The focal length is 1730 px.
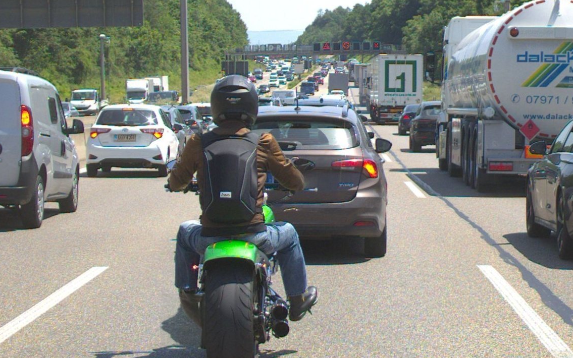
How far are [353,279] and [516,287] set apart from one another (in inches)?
57.5

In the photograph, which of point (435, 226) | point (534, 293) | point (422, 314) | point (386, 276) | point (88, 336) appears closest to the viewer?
point (88, 336)

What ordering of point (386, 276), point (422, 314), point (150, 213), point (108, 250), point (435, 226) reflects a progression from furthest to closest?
point (150, 213)
point (435, 226)
point (108, 250)
point (386, 276)
point (422, 314)

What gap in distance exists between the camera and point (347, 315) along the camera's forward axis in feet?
40.6

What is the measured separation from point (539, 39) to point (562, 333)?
17.6 metres

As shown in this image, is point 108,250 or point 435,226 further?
point 435,226

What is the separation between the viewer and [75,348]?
35.3 ft

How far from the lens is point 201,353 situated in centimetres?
889

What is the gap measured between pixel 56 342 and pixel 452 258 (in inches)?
268

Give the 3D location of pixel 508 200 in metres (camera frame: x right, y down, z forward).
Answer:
(3.47, 0.34, 26.99)

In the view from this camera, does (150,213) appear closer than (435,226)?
No

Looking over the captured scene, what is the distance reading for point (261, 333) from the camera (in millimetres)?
8979

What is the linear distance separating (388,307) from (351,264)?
3294mm

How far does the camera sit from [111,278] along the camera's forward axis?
49.0ft

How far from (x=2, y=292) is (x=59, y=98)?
765 cm

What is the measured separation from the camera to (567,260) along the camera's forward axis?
16.8 m

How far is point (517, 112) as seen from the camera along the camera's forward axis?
2906cm

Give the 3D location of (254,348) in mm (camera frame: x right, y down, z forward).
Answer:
(-168, 874, 9037)

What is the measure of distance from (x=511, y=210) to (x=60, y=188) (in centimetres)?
708

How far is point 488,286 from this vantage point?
47.1 feet

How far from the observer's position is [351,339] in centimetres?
1113

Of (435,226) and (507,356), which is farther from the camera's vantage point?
(435,226)

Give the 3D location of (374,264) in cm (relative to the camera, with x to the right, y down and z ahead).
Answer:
(82, 79, 1615)
